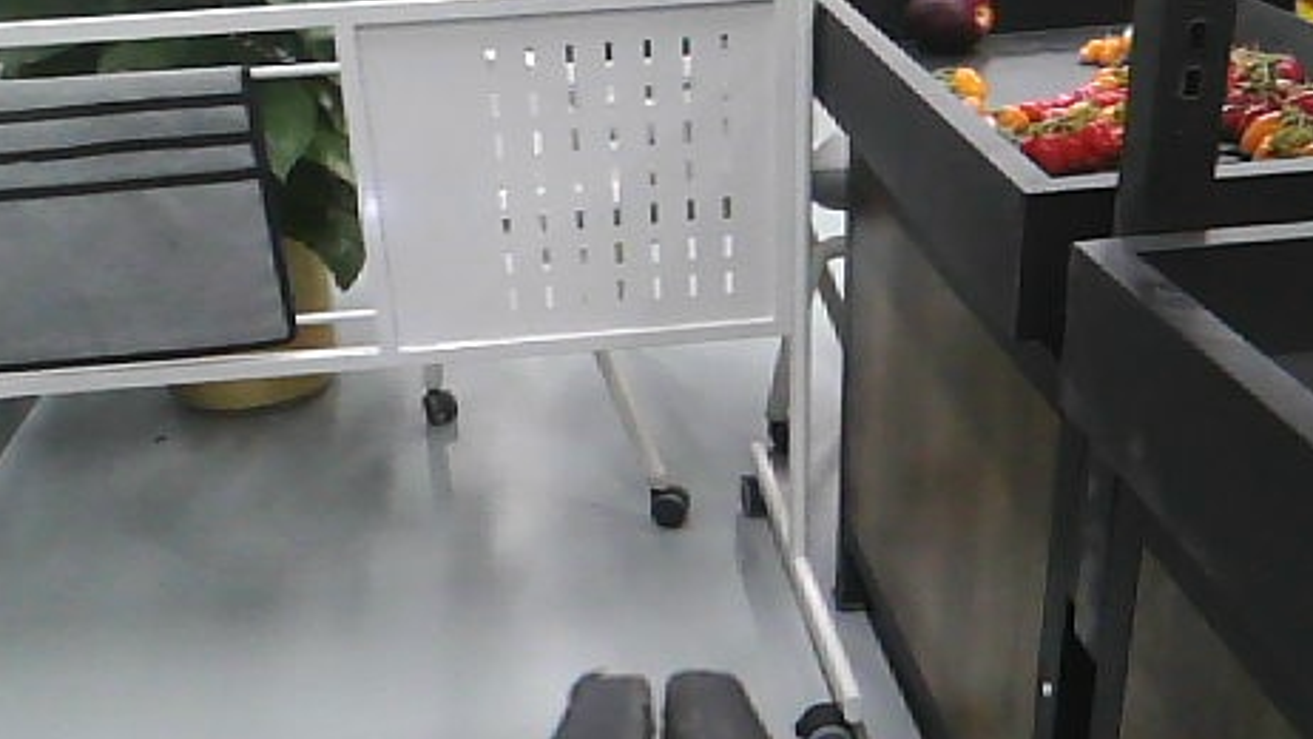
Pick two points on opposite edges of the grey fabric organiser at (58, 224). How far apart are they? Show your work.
Physical size ≈ 29.7 cm
Edge pixels: (47, 79), (69, 363)
Size in the image = √((69 − 47)² + (363 − 79)²) = 285 px
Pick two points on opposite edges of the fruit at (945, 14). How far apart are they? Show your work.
Physical size ≈ 9.2 cm
Edge pixels: (904, 23), (993, 5)
Size in the image = √((993 − 904)² + (23 − 5)²) = 91 px
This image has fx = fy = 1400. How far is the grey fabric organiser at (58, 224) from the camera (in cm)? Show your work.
Depth = focal length × physical size ÷ size in the image = 1400 × 29.7 ÷ 285 = 145.9 cm
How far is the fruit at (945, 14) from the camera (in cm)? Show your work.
Depth = focal length × physical size ÷ size in the image = 1400 × 9.2 ÷ 91 = 141.5 cm
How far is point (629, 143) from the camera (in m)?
1.454
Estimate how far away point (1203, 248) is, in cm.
77.0
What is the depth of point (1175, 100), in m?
0.783
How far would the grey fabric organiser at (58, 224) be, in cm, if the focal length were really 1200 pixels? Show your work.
Depth = focal length × physical size ÷ size in the image = 1200 × 29.7 ÷ 285 = 125.1 cm
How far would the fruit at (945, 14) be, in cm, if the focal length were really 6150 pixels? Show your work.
Depth = focal length × physical size ÷ size in the image = 6150 × 9.2 ÷ 91 = 621.8 cm
